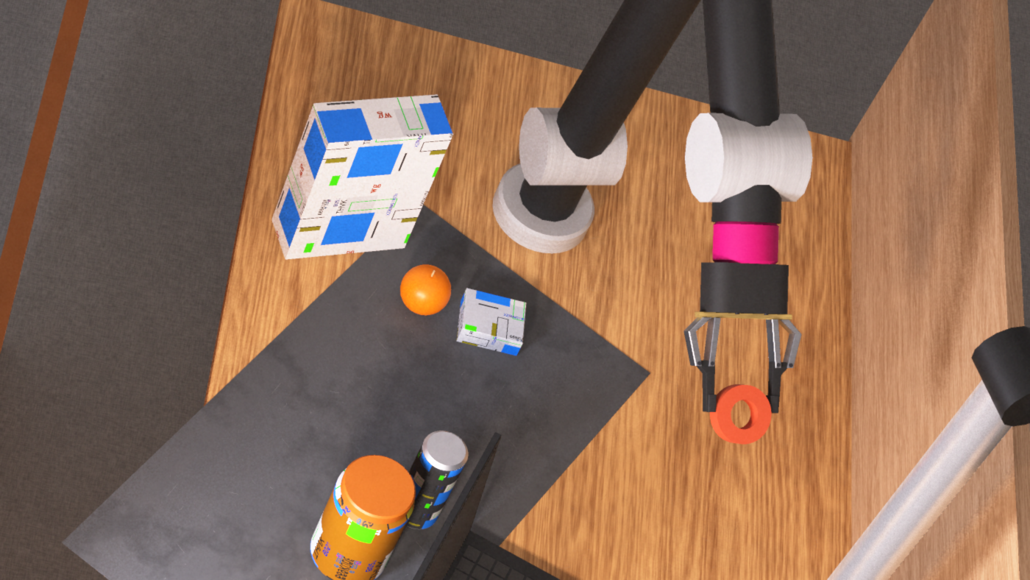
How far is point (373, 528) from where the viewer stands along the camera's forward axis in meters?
2.916

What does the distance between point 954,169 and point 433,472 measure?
0.747 metres

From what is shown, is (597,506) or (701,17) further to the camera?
(701,17)

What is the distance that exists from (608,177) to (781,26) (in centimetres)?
191.8

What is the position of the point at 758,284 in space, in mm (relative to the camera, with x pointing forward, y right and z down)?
(2872, 261, -6)

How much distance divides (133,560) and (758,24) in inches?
35.31

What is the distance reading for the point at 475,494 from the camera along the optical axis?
9.725 ft

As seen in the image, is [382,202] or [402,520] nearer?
[402,520]

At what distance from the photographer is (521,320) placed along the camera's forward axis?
3.278 metres

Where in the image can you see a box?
(491, 322)

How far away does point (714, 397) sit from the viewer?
287.7 centimetres

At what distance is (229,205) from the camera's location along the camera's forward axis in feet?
14.745

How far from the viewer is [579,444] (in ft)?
10.585

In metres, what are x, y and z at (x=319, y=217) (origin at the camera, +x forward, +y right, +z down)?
(3.211, -0.233, -0.087)

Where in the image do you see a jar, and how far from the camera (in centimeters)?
(363, 519), 291.0 centimeters

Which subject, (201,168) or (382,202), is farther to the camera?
(201,168)

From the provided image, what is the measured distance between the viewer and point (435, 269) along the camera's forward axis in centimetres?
325.2

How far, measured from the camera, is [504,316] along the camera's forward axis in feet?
10.740

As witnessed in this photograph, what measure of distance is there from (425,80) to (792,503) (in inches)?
29.10
